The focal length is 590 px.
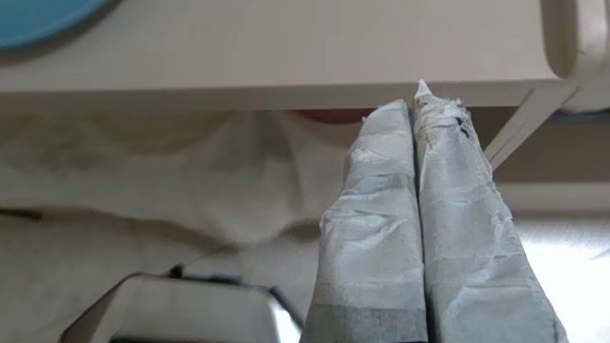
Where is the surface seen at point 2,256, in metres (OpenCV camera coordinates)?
(-0.648, 0.181, 1.335)

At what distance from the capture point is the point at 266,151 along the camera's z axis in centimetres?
76.7

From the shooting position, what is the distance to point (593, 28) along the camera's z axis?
0.271 m

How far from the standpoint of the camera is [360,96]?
1.045ft

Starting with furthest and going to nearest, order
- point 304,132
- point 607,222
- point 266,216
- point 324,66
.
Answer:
1. point 607,222
2. point 266,216
3. point 304,132
4. point 324,66

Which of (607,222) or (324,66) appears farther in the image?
(607,222)

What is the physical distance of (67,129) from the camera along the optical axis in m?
0.782

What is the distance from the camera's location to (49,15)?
335 millimetres

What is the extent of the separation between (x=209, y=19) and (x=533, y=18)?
6.96 inches

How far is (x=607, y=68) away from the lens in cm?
27.4

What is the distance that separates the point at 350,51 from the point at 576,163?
0.560 m

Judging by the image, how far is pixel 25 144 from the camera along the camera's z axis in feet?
2.650

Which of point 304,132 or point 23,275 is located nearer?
point 304,132

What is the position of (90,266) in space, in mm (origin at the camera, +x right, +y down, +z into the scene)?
(-454, 201, 1305)

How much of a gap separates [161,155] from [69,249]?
654 millimetres

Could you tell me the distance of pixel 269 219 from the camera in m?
0.881

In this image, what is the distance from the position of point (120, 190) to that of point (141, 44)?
22.28 inches

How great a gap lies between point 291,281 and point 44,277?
537 millimetres

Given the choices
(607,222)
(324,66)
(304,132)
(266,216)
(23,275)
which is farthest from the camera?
(23,275)

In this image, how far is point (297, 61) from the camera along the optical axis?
31.5 centimetres

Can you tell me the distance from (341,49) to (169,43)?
0.311 ft

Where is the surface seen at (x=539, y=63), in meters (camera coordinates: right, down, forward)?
(0.125, -0.057, 0.296)

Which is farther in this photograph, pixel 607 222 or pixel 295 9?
pixel 607 222
